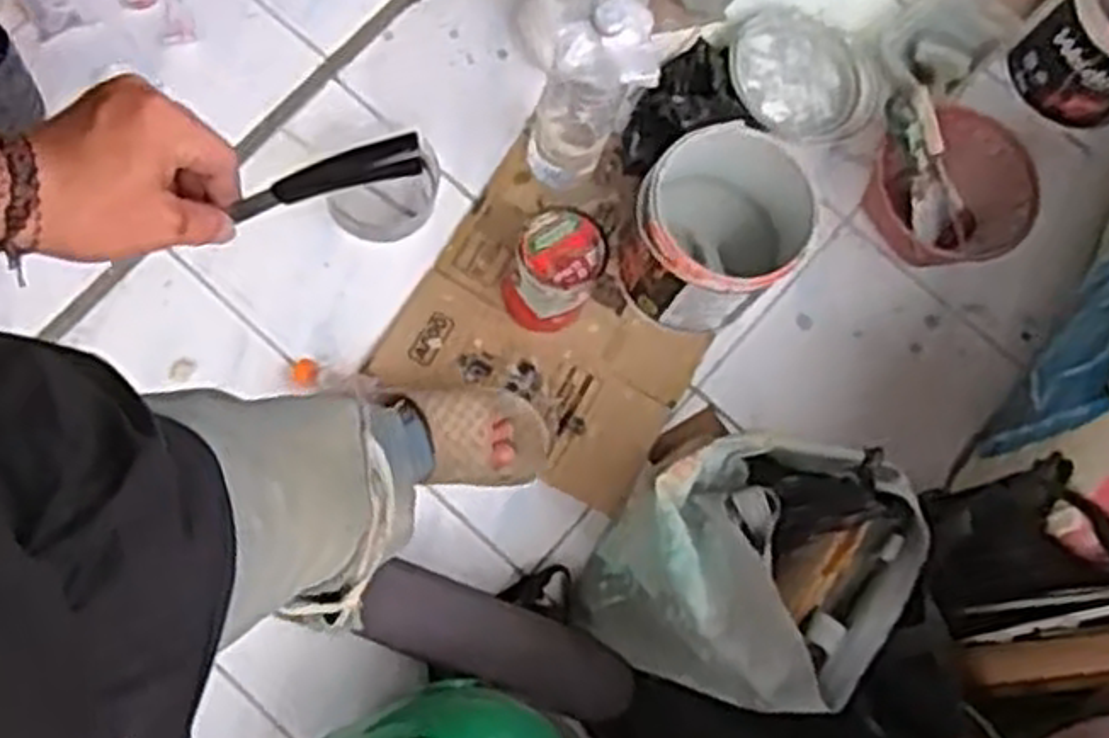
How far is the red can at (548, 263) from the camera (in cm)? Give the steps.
Endpoints: (553, 208), (553, 332)
Real span ≈ 13.6 cm
Apparent span = 332 − 208 = 124 px
Focal length ≈ 1160 px
Depth = focal length × real span ÷ apparent span = 1160 × 13.6 ÷ 124 = 127.2 cm
